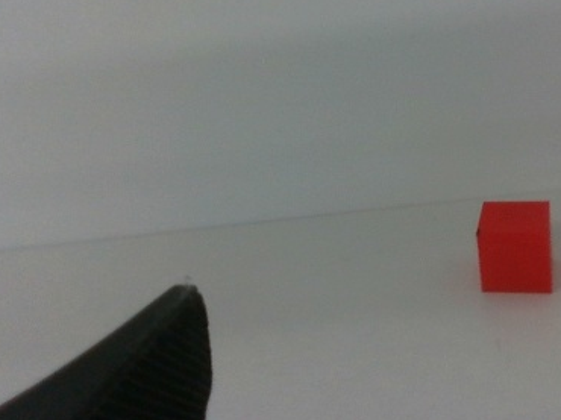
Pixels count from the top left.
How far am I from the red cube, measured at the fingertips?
~37.6 centimeters.
